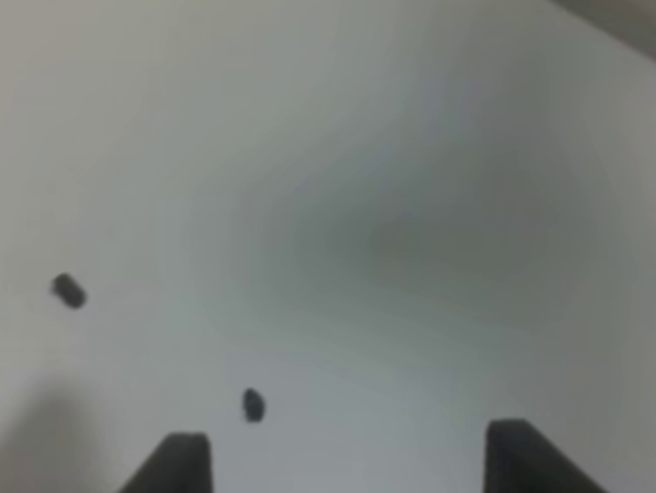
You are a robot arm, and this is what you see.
Input: Order the surface at [102, 432] and the surface at [545, 96] by distance to the camera: which is closest?
Output: The surface at [102, 432].
Input: Order the surface at [484, 315] and the surface at [64, 451] by distance to the camera: which is closest?
Output: The surface at [64, 451].
Input: Order the surface at [29, 249] and the surface at [614, 146] by distance to the camera: which is closest?
Output: The surface at [29, 249].
Input: What's the range from the camera to the surface at [27, 7]? Use cm.
Output: 28.4 cm.
